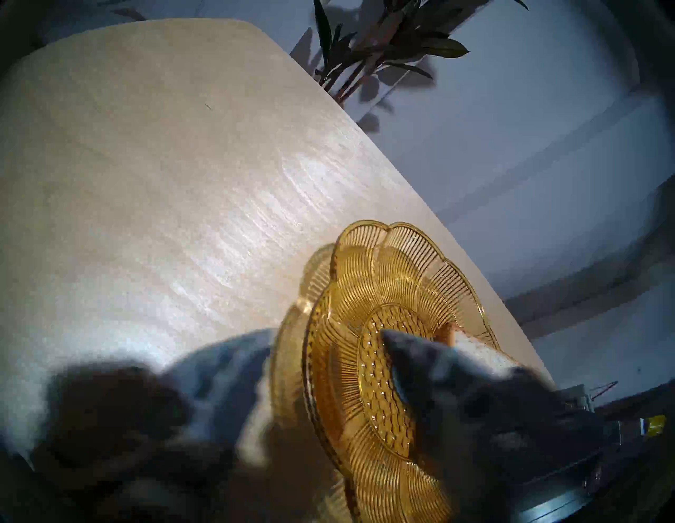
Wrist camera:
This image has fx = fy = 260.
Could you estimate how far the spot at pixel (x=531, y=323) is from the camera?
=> 1897 mm
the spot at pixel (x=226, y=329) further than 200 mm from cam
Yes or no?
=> No
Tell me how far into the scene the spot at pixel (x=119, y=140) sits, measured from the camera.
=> 114 mm
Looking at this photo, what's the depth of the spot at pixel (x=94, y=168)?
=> 100 mm
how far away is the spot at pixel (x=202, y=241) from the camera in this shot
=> 125 mm
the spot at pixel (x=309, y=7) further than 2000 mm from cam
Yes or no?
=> No
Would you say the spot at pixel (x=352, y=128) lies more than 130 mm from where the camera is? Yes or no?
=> Yes
